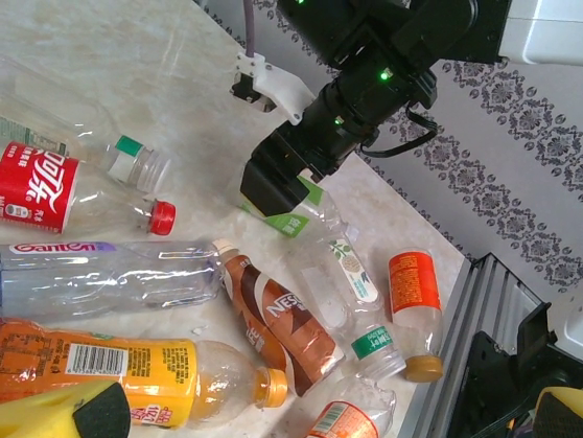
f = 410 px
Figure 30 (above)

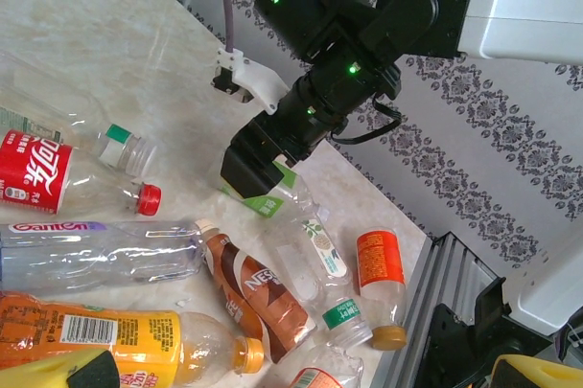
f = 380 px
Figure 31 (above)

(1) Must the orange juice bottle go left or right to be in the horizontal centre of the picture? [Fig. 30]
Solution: right
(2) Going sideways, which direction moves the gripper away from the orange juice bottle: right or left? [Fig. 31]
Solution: right
